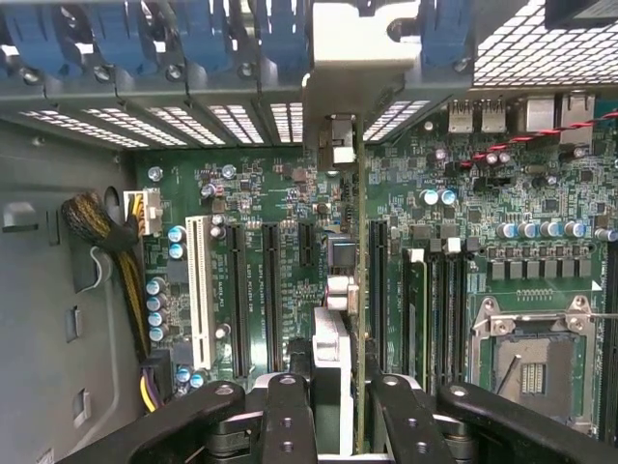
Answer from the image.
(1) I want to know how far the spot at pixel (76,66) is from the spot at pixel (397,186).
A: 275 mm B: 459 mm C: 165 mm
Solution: C
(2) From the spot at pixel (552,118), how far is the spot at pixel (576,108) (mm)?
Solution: 13 mm
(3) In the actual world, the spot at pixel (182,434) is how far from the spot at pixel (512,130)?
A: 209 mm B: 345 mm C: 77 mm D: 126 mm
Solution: A
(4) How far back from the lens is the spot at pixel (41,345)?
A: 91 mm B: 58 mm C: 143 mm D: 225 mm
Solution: C
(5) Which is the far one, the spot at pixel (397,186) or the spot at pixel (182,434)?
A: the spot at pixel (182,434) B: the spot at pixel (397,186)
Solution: B
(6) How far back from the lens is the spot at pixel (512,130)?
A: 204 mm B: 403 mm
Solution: A
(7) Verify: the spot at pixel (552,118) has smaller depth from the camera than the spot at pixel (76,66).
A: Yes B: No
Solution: B
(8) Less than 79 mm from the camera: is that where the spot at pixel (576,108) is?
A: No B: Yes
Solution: A
